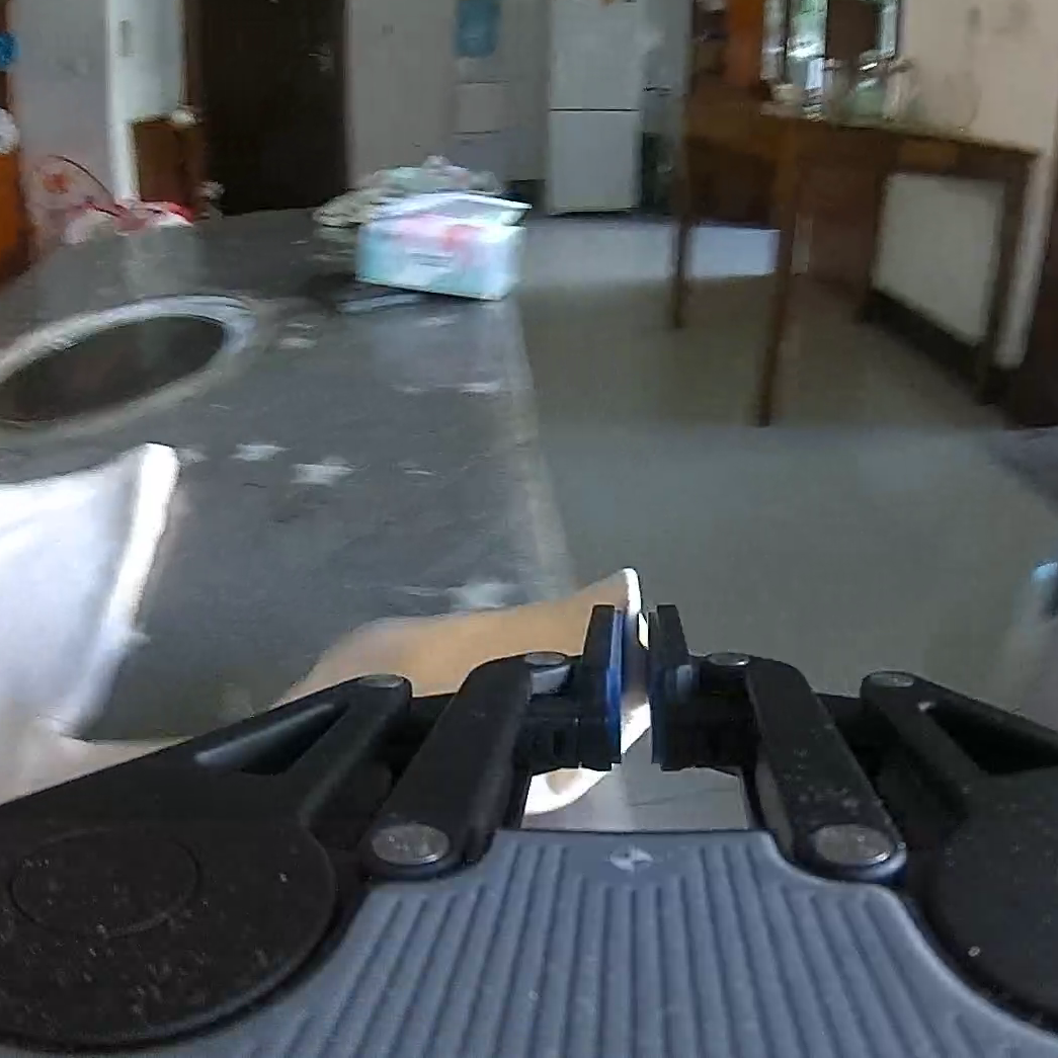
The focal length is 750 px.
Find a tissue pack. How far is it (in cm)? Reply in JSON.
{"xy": [438, 254], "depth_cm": 59.7}
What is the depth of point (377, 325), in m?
0.57
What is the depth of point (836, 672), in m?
1.15
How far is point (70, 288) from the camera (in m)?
0.71
